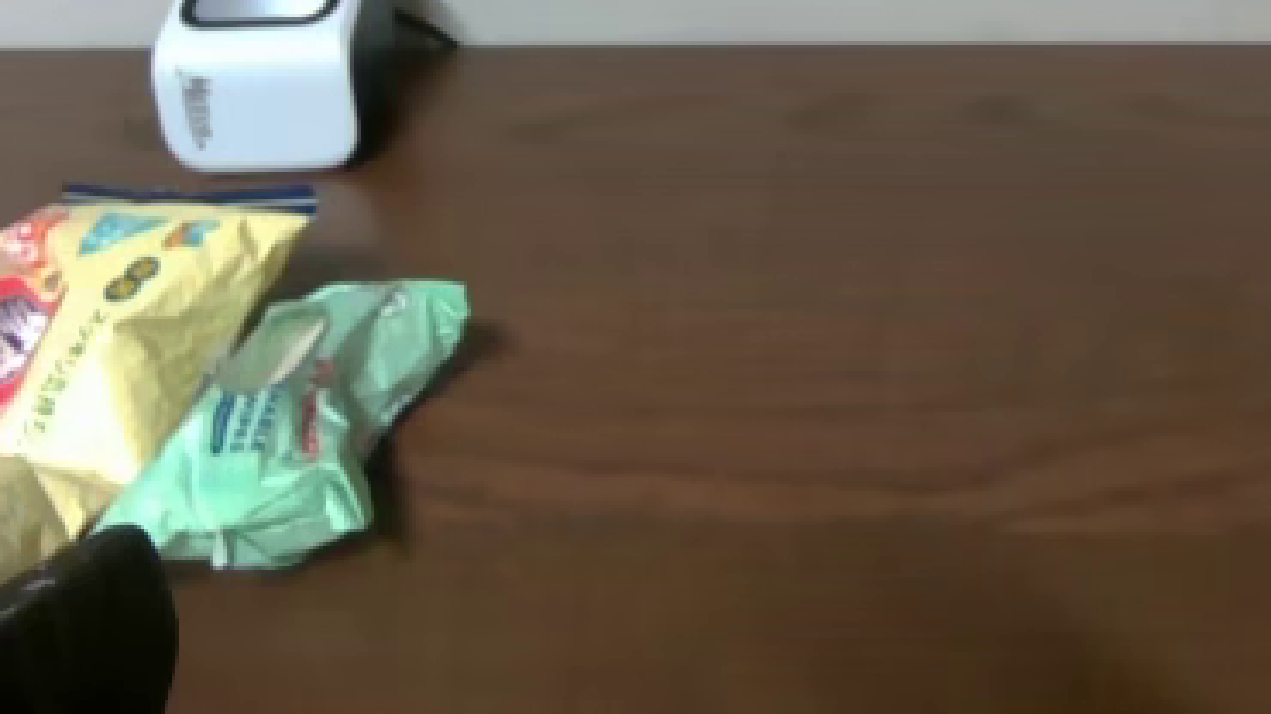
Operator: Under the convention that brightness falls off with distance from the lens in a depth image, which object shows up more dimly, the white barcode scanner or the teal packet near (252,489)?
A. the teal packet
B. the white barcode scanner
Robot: B.
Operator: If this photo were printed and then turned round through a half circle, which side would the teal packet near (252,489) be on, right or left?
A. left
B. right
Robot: B.
